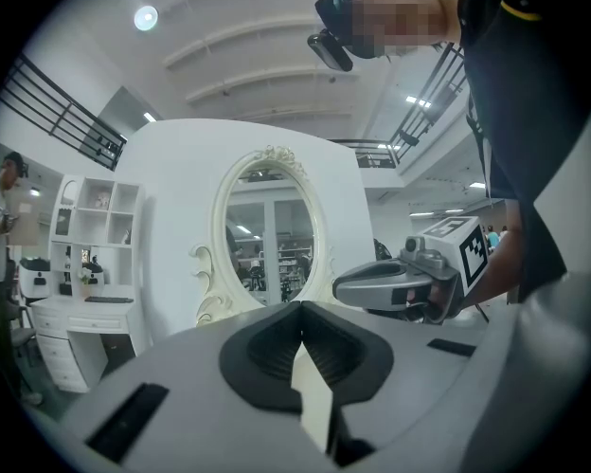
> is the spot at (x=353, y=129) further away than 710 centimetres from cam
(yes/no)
no
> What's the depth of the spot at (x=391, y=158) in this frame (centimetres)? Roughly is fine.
It's roughly 293 centimetres from the lens.
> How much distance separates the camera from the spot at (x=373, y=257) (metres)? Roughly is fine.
About 1.00 metres from the camera.
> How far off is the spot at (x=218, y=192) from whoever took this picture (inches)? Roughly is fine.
It's roughly 14 inches from the lens.
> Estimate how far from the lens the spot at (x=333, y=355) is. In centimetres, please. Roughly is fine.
7 centimetres, roughly.
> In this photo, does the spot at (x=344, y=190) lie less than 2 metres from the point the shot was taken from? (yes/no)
yes
